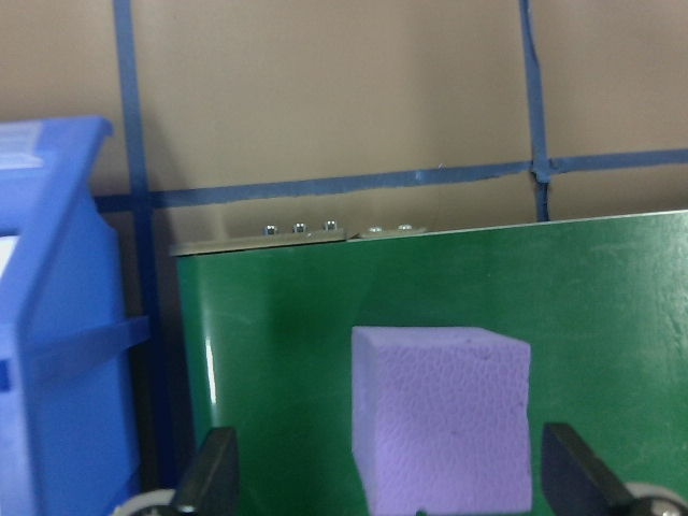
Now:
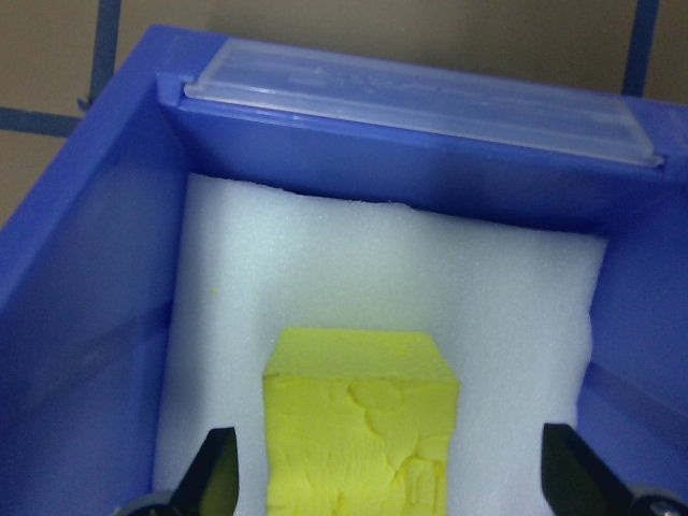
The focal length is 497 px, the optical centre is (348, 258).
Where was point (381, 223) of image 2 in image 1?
out of view
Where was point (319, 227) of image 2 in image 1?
out of view
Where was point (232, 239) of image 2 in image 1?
out of view
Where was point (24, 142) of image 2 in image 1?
out of view
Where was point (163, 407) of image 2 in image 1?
out of view
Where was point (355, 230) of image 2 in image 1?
out of view
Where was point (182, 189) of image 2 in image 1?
out of view
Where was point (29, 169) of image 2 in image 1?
out of view
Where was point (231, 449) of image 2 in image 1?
on the gripper
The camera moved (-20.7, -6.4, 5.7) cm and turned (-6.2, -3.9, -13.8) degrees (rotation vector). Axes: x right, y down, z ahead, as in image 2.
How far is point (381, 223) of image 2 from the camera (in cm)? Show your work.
Same point in image 1: out of view, so can't triangulate
Depth ≈ 20.0 cm
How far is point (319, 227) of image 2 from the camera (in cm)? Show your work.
Same point in image 1: out of view, so can't triangulate
Depth ≈ 19.9 cm
